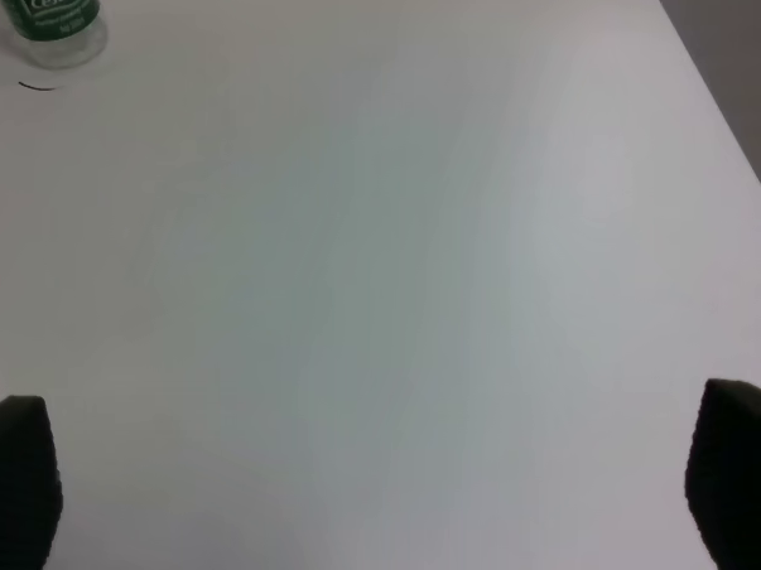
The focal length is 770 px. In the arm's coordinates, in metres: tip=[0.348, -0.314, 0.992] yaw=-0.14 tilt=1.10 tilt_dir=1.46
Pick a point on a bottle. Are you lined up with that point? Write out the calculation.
Bottle: at (46, 14)
Where the gripper would land if lowered vertically: below the picture
Gap right in the picture ≈ -0.184 m
Gap up in the picture ≈ 0.359 m
Picture right, in the arm's axes = (cos(yaw), sin(yaw)) = (cos(-0.14), sin(-0.14)) = (0.990, -0.140)
Picture up, in the arm's axes = (-sin(yaw), cos(yaw)) = (0.140, 0.990)
Move = gap right · picture right + gap up · picture up = -0.184 · (0.990, -0.140) + 0.359 · (0.140, 0.990) = (-0.132, 0.381) m
New position = tip + move = (0.348, -0.314) + (-0.132, 0.381) = (0.216, 0.067) m
Distance to move = √((-0.132)² + 0.381²) = 0.403 m
Lined up (within 0.02 m)? 0.403 ≥ 0.02, so no
